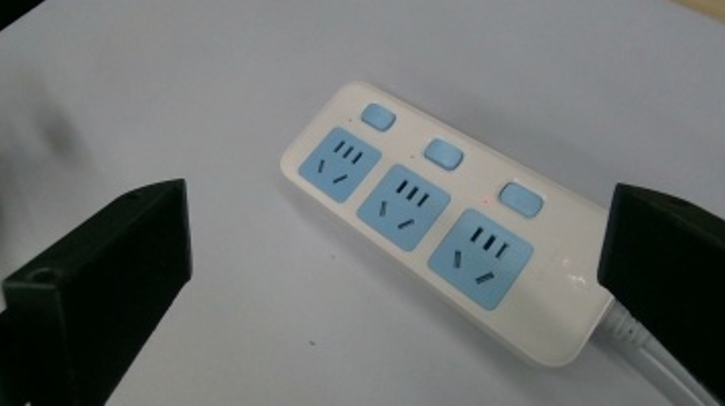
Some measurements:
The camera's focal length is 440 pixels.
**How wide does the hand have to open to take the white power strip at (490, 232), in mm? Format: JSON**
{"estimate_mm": 69}

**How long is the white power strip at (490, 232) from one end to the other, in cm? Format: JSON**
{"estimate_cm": 16.3}

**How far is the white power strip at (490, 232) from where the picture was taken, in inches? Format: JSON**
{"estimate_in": 7.7}

